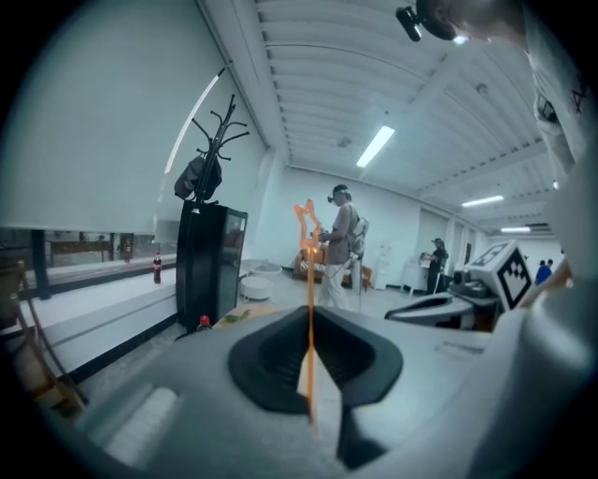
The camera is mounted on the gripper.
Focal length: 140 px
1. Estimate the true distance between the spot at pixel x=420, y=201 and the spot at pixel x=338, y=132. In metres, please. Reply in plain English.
Around 3.24 m.
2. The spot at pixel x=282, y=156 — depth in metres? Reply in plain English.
Estimated at 2.95 m.
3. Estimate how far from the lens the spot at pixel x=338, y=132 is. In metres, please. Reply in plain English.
Roughly 2.11 m from the viewpoint.
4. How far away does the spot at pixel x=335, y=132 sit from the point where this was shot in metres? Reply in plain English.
It's 2.13 m away.
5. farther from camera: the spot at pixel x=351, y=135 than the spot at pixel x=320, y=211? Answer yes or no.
no
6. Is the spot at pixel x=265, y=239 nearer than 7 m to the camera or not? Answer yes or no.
yes
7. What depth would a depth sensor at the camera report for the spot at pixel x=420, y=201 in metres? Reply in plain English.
It's roughly 3.41 m from the lens.
